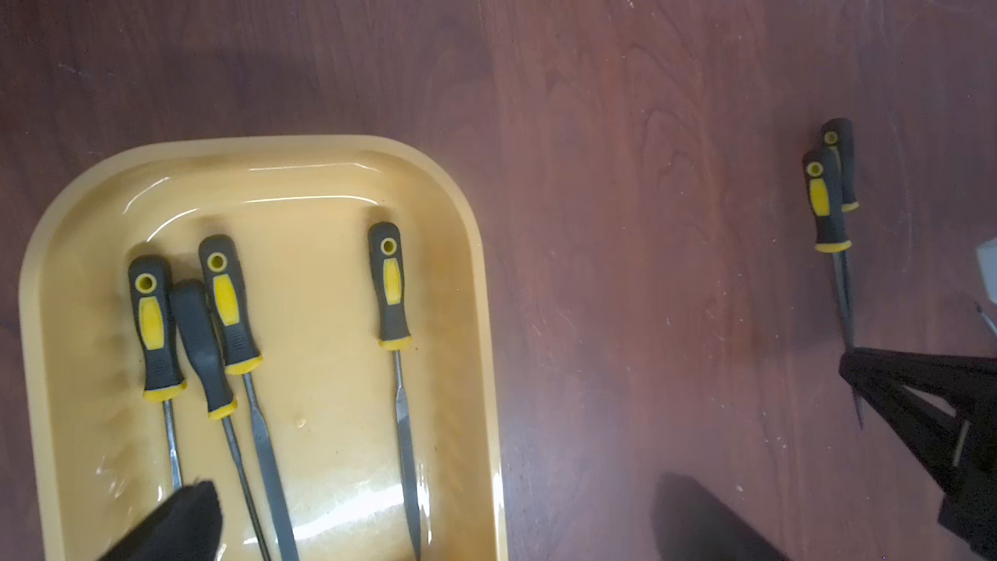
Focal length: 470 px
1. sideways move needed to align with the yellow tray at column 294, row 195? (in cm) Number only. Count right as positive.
-7.6
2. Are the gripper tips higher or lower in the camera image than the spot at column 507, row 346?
lower
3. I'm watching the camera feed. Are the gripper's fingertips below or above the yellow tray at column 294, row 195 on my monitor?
below
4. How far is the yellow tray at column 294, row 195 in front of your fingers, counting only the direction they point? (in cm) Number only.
16.1
